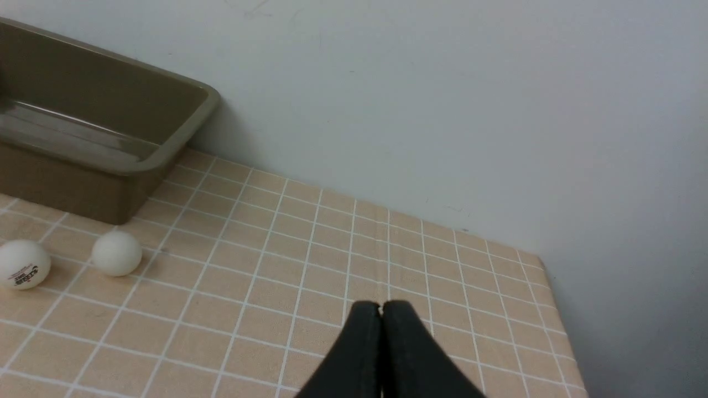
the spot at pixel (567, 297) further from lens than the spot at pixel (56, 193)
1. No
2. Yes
2
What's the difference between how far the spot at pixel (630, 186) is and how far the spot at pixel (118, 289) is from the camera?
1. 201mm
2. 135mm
1
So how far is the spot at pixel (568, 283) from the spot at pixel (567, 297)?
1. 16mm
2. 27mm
2
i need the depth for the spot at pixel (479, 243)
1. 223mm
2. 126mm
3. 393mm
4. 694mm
4
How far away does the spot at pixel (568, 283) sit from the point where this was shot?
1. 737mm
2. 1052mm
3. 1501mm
1
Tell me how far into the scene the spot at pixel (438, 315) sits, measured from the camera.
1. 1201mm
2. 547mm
2
